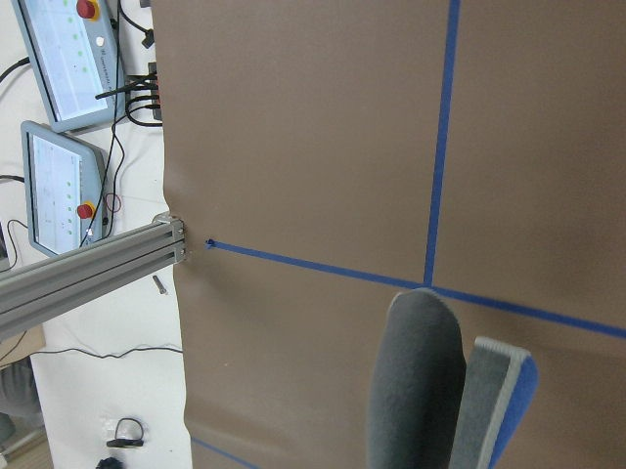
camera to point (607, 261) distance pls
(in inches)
17.2
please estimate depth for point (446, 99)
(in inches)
18.3
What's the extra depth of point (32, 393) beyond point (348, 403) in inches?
28.6
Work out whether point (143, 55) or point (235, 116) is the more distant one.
point (143, 55)
